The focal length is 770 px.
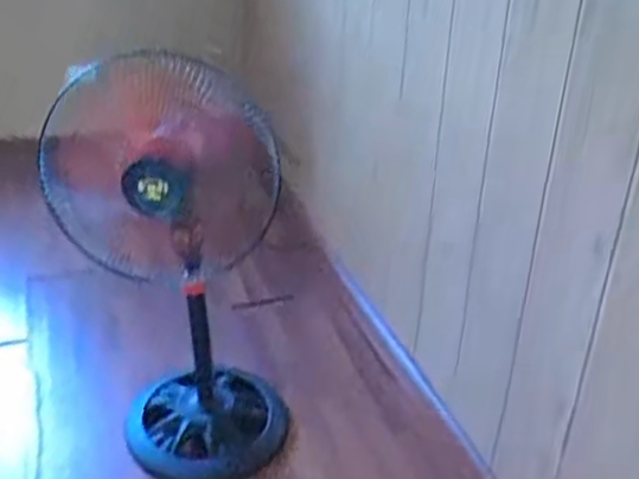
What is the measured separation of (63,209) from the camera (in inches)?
56.09

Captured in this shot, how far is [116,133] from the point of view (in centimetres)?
153.1

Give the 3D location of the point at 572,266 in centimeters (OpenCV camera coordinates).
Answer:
(49.8, 5.2, 155.8)

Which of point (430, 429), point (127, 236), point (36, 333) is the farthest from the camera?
point (36, 333)

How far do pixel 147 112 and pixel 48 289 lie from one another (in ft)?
3.273

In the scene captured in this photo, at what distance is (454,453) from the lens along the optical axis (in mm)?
1691

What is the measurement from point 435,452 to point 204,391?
0.543 metres

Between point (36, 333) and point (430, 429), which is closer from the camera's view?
point (430, 429)

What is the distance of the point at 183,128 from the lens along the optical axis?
1501 mm

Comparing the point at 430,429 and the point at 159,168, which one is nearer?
the point at 159,168

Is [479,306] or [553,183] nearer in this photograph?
[553,183]

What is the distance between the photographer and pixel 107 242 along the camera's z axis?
143.9 centimetres

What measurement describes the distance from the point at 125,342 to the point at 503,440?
3.515 ft

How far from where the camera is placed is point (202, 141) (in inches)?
60.50

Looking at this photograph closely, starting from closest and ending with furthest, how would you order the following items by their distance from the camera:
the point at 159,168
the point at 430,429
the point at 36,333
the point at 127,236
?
the point at 159,168 → the point at 127,236 → the point at 430,429 → the point at 36,333

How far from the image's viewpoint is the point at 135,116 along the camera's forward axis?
4.869 ft

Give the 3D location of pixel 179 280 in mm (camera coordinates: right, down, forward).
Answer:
(-279, 81, 1529)

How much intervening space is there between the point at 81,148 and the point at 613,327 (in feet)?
3.646

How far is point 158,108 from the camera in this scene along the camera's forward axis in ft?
4.824

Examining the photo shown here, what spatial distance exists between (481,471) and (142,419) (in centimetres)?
76.9

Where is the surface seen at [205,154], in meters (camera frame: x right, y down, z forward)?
(-0.234, -0.174, 1.578)

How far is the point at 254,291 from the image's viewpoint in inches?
87.22

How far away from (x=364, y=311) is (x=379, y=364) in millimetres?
152
